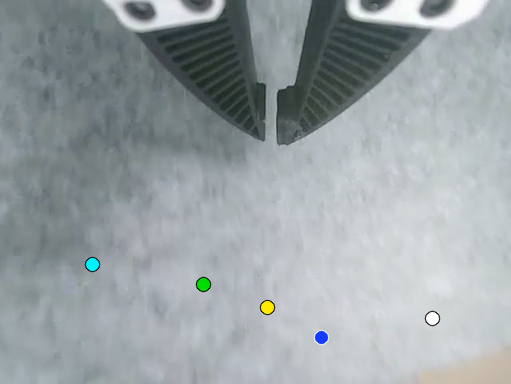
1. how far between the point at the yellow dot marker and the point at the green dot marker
3.3 cm
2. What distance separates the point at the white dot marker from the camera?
18.1 cm
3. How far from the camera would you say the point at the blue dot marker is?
18.0 cm
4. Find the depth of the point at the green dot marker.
16.8 cm
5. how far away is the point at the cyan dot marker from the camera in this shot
16.1 cm
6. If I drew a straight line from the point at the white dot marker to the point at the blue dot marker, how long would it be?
5.6 cm
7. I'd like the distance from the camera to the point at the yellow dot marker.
17.3 cm
